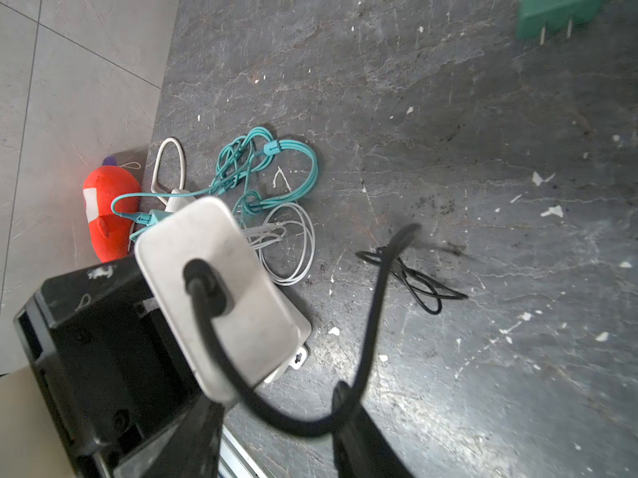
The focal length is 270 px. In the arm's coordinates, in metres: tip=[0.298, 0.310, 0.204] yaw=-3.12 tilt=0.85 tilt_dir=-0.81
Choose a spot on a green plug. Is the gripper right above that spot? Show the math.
Green plug: at (545, 15)
Spot straight below the gripper: (402, 317)
Error right in the image: about 0.108 m
Error up in the image: about 0.201 m
Image right, in the arm's axes = (cos(yaw), sin(yaw)) = (cos(-3.12), sin(-3.12)) = (-1.000, -0.022)
Image up, in the arm's axes = (-sin(yaw), cos(yaw)) = (0.022, -1.000)
Move = error right * image right + error up * image up = 0.108 * (-1.000, -0.022) + 0.201 * (0.022, -1.000) = (-0.104, -0.203) m
Target = tip + move = (0.298, 0.310) + (-0.104, -0.203) = (0.194, 0.107) m
Distance to move = sqrt((-0.104)^2 + (-0.203)^2) = 0.228 m
Lined up (within 0.02 m)? 0.228 >= 0.02, so no
